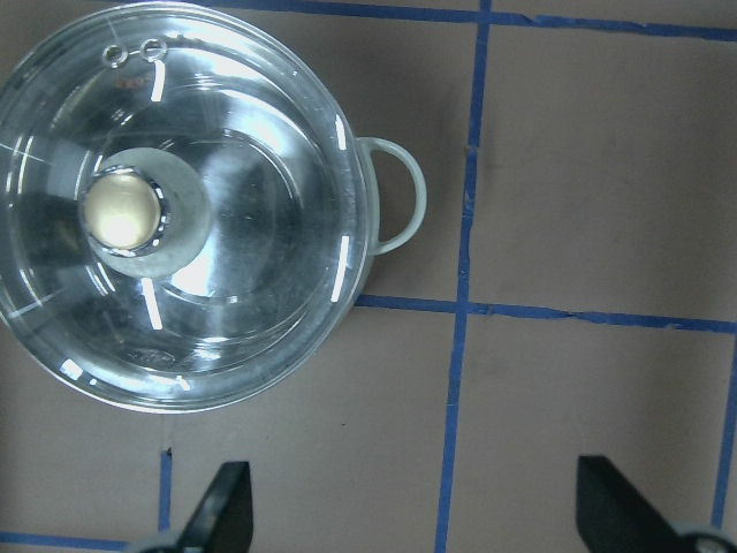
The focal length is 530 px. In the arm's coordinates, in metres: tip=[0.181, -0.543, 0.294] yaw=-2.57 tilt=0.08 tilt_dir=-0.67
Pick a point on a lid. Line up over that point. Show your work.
Lid: pixel (185, 224)
Going straight down, the gripper lands at: (395, 339)
Gap right in the image ≈ -0.113 m
Gap up in the image ≈ 0.086 m
Image right, in the arm's axes = (cos(yaw), sin(yaw)) = (cos(-2.57), sin(-2.57)) = (-0.841, -0.541)
Image up, in the arm's axes = (-sin(yaw), cos(yaw)) = (0.541, -0.841)
Move = gap right × image right + gap up × image up = -0.113 × (-0.841, -0.541) + 0.086 × (0.541, -0.841) = (0.142, -0.011) m
Target = tip + move = (0.181, -0.543) + (0.142, -0.011) = (0.323, -0.554) m
Distance to move = √(0.142² + (-0.011)²) = 0.142 m
Lined up already (within 0.02 m)? 0.142 ≥ 0.02, so no
